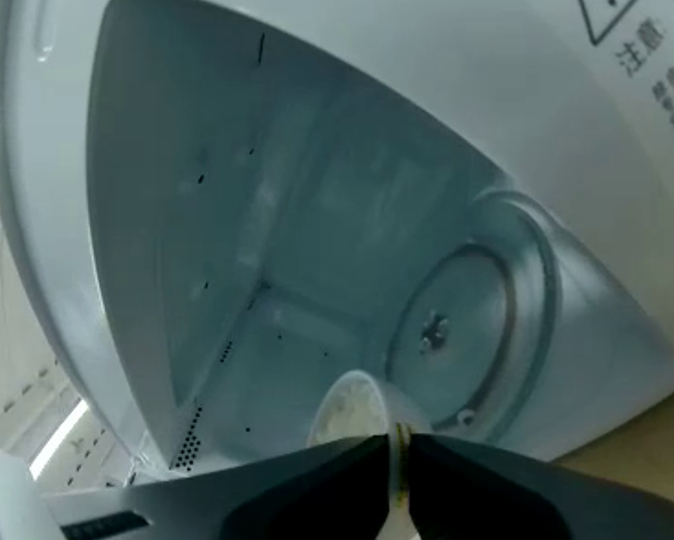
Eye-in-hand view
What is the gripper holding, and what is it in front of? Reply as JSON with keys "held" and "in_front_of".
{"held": "white cup or bowl", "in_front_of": "open microwave"}
What's the depth of the turntable seen at <454, 322> in this frame, in inches? Leave out the unit.
8.5
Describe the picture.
A dark-fingered gripper holds a white container with pale contents at the opening of a white microwave with a round plate inside.
Given the spot at <349, 449> and the spot at <292, 320>, return the one farther from the camera.
spot at <292, 320>
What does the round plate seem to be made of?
It seems to be made of clear glass.
Tell me the distance from the viewpoint to the spot at <390, 237>. Give it in inches. Leave out the unit.
13.4
At what distance from the camera does the spot at <619, 474> appear, in inches? Leave out the unit.
2.9
